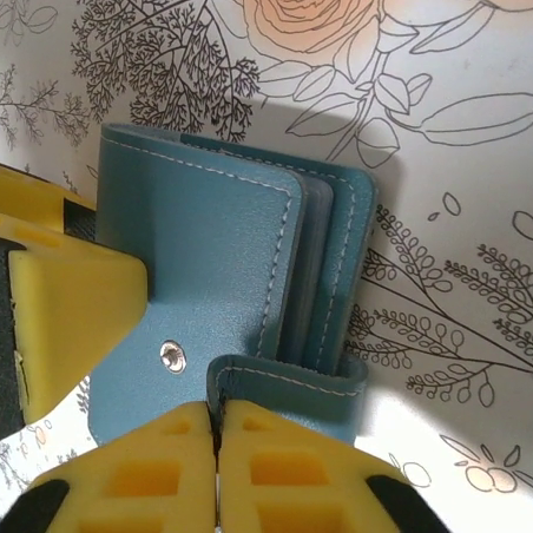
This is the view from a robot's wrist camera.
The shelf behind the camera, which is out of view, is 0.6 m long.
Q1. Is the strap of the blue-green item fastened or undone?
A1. The strap is undone, leaving the snap exposed.

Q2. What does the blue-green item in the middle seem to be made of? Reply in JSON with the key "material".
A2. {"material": "leather or imitation leather"}

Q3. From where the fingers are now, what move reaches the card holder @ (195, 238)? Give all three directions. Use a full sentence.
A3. The end effector reaches the card holder @ (195, 238) with its fingertips after moving 0.4 cm to the left, 2.9 cm up and 2.8 cm forward.

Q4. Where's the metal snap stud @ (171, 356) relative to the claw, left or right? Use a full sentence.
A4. To line up with the metal snap stud @ (171, 356), the gripper must shift left.

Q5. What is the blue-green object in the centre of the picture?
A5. A small wallet or card holder

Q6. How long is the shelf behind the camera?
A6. 0.6 m

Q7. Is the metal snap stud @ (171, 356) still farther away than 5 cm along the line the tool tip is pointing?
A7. No.

